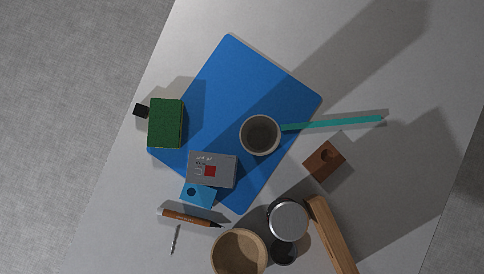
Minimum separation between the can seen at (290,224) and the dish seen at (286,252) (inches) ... 0.3
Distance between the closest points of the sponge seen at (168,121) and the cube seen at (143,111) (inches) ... 0.2
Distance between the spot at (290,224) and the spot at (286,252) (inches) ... 5.0
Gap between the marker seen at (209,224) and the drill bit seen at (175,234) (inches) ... 0.6
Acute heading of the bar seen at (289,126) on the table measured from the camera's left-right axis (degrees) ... 6
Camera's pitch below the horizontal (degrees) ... 87
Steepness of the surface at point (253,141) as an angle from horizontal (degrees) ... 0
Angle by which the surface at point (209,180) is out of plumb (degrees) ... 90
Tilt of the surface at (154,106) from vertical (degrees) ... 90
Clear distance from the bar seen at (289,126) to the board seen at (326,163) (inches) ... 1.1
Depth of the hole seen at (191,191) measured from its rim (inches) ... 0.4
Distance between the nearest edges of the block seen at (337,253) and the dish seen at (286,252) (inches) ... 2.0
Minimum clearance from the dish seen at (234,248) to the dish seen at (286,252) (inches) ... 0.4
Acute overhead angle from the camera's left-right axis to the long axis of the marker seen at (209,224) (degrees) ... 14
